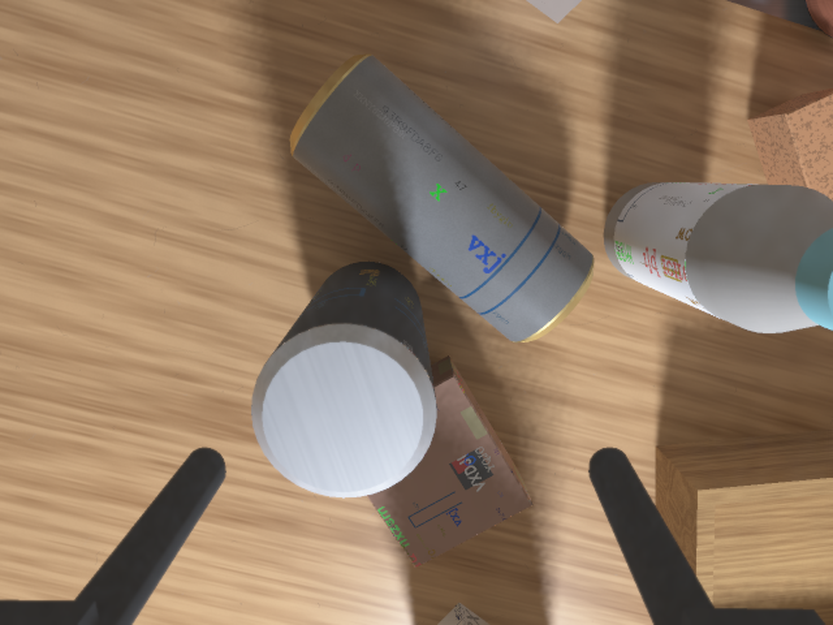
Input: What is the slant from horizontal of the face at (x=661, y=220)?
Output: around 90 degrees
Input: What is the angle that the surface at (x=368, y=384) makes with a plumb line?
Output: around 90 degrees
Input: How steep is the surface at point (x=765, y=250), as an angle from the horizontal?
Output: around 69 degrees
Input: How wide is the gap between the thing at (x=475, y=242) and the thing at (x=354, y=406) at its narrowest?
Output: around 1.1 cm
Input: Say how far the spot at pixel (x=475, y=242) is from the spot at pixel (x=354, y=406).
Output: around 9.9 cm
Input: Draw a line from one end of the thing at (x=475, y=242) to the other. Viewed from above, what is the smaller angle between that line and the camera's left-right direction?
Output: around 40 degrees
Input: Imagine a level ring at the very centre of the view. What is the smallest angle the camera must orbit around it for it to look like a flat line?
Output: around 77 degrees
